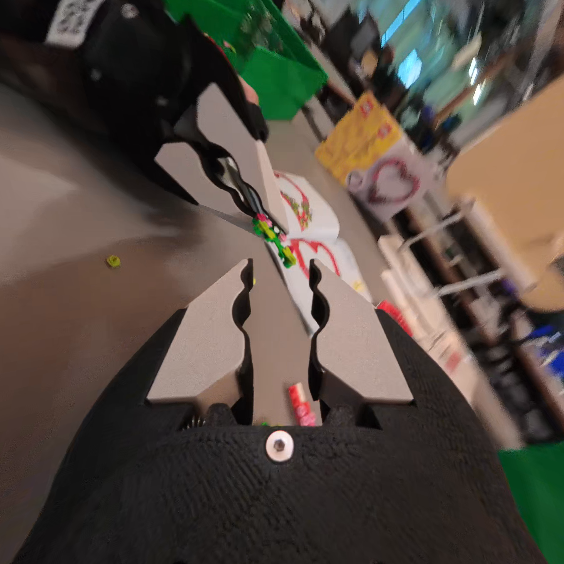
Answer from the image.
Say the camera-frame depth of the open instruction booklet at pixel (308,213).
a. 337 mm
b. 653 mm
a.

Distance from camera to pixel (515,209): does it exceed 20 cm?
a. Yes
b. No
a.

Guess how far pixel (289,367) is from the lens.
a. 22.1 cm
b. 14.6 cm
a.

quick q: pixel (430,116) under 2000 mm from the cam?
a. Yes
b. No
b.

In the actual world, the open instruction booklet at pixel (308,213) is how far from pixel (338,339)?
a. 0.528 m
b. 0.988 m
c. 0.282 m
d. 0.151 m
c.

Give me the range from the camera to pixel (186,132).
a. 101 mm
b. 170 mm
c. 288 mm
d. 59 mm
b.

